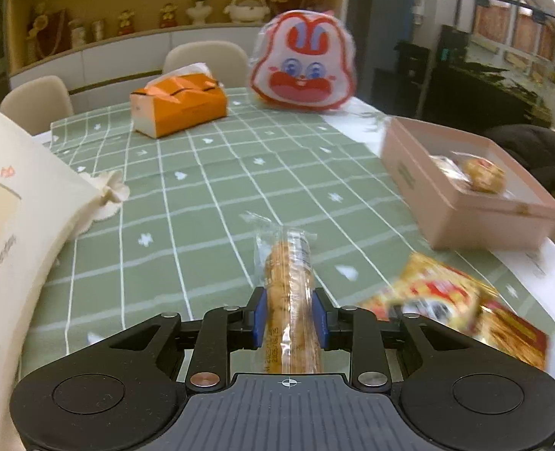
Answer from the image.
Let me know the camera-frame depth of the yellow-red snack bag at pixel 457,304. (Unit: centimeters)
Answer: 15.6 cm
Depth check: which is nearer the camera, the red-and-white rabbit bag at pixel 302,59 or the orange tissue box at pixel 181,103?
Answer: the orange tissue box
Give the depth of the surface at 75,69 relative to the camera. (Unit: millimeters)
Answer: 879 mm
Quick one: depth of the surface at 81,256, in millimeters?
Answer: 217 mm
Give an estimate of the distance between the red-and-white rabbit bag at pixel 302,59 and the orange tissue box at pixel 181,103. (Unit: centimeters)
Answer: 24.3 cm
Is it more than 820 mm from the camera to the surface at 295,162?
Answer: nope
